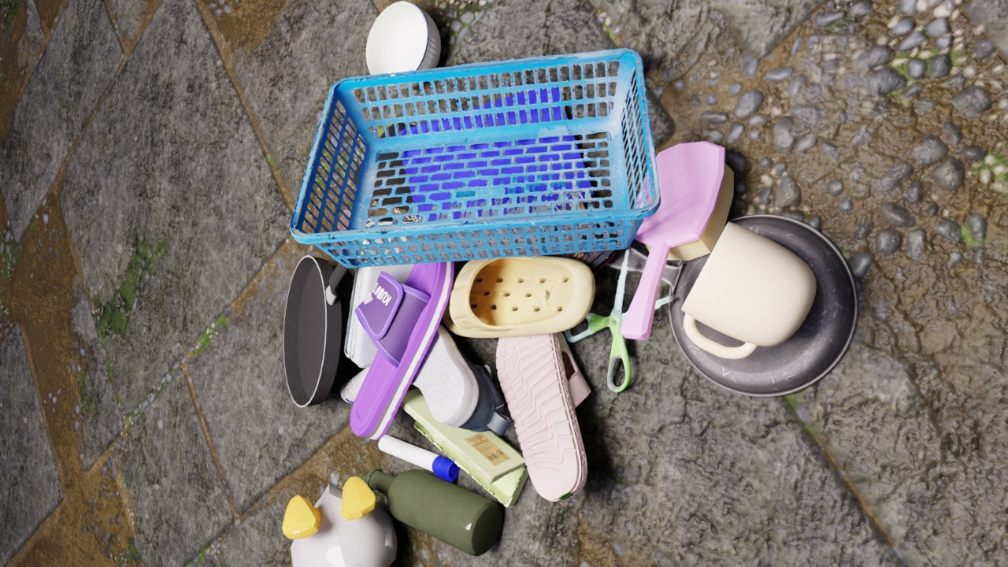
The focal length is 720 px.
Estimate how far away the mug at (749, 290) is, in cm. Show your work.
Edge pixels: (779, 244), (718, 357)
Physical size parallel to the image plane ≈ 11.9 cm
Apparent size = √((779 - 718)² + (357 - 244)²) = 128 px
Distance = focal length × physical size / apparent size = 720 × 11.9 / 128 = 66.9 cm
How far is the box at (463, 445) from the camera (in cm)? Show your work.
Edge pixels: (408, 392), (522, 488)
Physical size parallel to the image plane ≈ 19.4 cm
Apparent size = √((522 - 408)² + (488 - 392)²) = 149 px
Distance = focal length × physical size / apparent size = 720 × 19.4 / 149 = 93.7 cm
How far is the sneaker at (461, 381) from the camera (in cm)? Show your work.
Edge pixels: (425, 359), (502, 434)
Physical size parallel to the image plane ≈ 13.8 cm
Apparent size = √((502 - 425)² + (434 - 359)²) = 107 px
Distance = focal length × physical size / apparent size = 720 × 13.8 / 107 = 92.9 cm
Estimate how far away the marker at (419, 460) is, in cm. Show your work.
Edge pixels: (379, 438), (458, 475)
Physical size parallel to the image plane ≈ 12.1 cm
Apparent size = √((458 - 379)² + (475 - 438)²) = 87 px
Distance = focal length × physical size / apparent size = 720 × 12.1 / 87 = 100.1 cm
